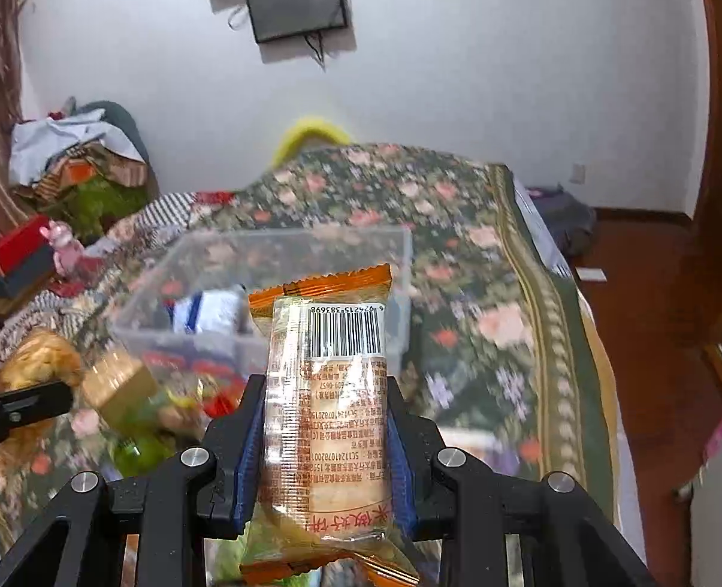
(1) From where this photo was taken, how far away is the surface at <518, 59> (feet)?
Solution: 4.1
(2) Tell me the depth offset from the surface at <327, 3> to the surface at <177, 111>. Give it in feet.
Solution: 1.1
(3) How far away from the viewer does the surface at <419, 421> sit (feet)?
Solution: 0.3
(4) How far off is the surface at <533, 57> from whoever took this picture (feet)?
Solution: 4.0
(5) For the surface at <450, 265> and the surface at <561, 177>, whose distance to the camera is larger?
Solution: surface at <561, 177>
